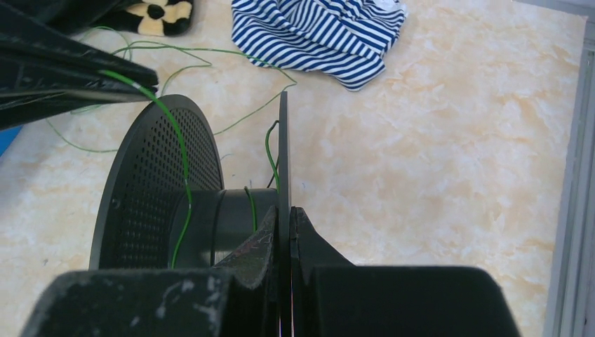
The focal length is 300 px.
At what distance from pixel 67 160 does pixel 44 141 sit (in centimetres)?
4.6

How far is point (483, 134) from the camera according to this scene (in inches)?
15.46

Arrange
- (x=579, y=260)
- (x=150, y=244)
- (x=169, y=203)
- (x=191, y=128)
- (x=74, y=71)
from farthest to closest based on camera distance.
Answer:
(x=579, y=260) > (x=191, y=128) > (x=169, y=203) > (x=150, y=244) > (x=74, y=71)

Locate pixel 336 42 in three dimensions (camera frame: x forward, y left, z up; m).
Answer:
(0.379, -0.049, 0.160)

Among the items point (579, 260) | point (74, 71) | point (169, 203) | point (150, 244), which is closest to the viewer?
point (74, 71)

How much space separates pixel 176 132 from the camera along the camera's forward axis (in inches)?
6.53

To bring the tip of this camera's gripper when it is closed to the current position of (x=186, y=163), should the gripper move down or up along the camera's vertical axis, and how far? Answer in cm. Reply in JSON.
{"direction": "up", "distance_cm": 2.4}

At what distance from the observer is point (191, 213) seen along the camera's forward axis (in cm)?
16.7

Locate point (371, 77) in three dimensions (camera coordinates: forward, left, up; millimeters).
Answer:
(391, -95, 120)

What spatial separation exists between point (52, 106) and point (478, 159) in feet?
1.39

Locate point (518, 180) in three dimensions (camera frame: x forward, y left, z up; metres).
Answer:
(0.379, -0.279, -0.012)

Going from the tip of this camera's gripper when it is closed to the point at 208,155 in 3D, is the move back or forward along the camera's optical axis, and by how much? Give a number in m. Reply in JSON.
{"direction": "forward", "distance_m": 0.062}

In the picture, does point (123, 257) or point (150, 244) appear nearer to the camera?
point (123, 257)

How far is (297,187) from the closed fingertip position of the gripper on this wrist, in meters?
0.24

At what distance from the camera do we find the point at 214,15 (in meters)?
0.44

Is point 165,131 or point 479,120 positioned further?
point 479,120

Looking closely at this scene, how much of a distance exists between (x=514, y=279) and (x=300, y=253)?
0.38 m

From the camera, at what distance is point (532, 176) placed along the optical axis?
1.243 feet

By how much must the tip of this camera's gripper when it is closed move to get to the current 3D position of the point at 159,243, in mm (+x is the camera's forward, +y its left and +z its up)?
(-3, 63, -15)

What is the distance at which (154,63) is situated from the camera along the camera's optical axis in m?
0.43

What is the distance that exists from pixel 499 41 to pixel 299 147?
0.32 m

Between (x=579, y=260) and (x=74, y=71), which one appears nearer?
(x=74, y=71)

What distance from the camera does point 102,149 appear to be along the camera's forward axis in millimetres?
406

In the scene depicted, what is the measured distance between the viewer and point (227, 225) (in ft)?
0.54

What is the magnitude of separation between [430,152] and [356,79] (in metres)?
0.13

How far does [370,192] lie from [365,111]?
0.11 m

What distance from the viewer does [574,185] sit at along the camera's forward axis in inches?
15.04
